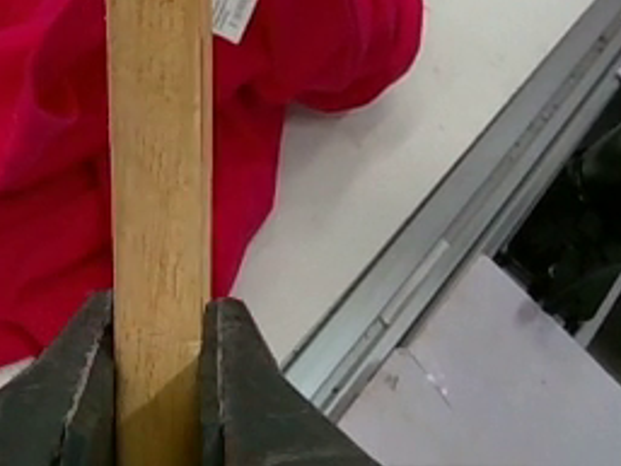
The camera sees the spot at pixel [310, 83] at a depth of 52.0 cm.
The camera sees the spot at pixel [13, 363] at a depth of 45.9 cm.
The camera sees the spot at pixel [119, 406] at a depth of 11.5 cm.
